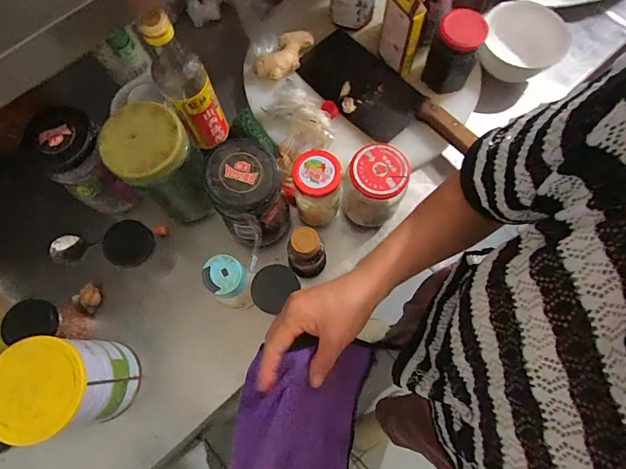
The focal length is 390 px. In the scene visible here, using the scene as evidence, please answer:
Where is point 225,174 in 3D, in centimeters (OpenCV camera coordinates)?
(-9.5, -6.5, 42.0)

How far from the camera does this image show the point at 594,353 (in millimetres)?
229

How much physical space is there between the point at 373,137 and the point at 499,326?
374 millimetres

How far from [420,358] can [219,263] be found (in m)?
0.273

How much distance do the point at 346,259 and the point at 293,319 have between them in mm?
225

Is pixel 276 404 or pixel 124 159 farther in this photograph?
pixel 124 159

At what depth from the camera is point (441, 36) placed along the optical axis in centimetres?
55.5

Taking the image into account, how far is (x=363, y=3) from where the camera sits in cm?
59.2

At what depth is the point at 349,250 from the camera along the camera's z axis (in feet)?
1.825

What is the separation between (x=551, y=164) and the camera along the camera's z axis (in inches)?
10.38

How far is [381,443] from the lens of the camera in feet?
3.637

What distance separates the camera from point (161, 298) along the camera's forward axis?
1.924 feet

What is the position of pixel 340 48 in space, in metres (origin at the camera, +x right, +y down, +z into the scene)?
(0.044, -0.297, 0.619)

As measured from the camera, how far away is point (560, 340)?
24.3 cm

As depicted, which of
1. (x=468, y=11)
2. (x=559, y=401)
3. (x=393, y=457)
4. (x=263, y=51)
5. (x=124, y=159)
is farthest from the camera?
(x=393, y=457)

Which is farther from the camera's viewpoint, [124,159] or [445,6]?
[445,6]

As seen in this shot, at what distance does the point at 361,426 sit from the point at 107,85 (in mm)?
1043

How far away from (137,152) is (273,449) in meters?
0.327

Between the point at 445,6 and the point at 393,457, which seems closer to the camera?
the point at 445,6

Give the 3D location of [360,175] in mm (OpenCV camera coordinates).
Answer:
(56, -71, 467)

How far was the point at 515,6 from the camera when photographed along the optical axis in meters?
0.603

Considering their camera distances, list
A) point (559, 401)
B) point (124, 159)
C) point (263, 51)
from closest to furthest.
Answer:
point (559, 401)
point (124, 159)
point (263, 51)

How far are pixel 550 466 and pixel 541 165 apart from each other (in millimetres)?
193
